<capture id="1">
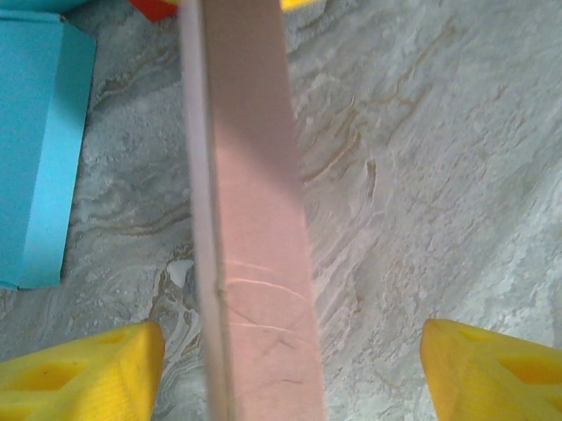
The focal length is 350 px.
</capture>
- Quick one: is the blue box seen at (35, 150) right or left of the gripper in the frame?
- Left.
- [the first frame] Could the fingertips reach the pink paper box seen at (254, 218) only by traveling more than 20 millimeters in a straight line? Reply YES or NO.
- YES.
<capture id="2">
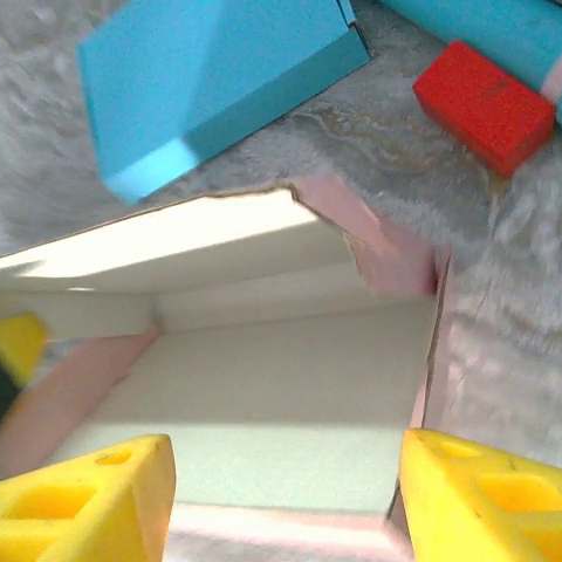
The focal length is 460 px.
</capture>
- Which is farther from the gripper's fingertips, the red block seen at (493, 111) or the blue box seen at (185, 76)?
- The blue box.
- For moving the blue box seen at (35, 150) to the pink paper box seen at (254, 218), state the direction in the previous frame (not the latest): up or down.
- Down.
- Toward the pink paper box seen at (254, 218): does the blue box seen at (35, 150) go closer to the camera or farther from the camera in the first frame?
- Closer.
